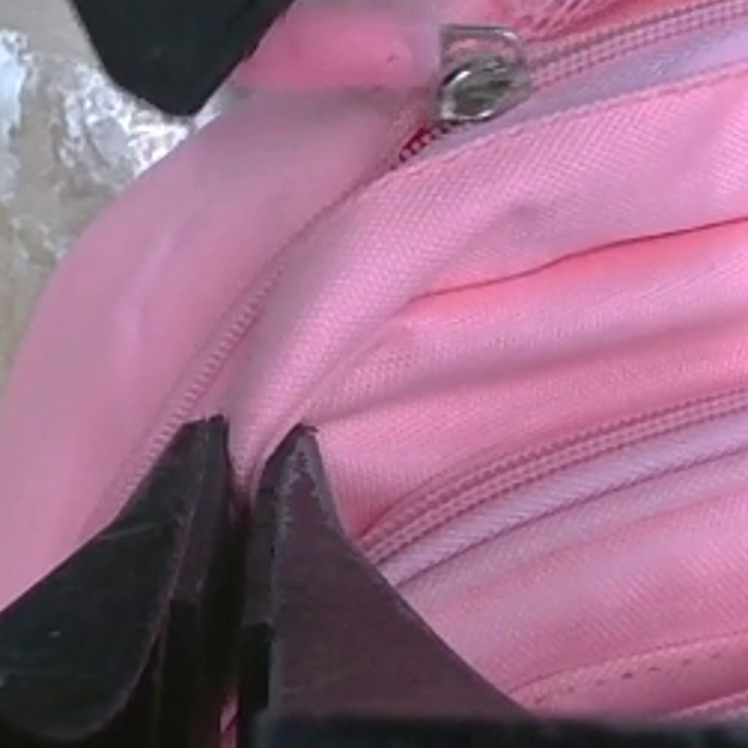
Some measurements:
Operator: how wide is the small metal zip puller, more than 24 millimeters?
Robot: No.
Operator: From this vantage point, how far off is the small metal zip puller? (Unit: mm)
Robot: It's 152 millimeters away.
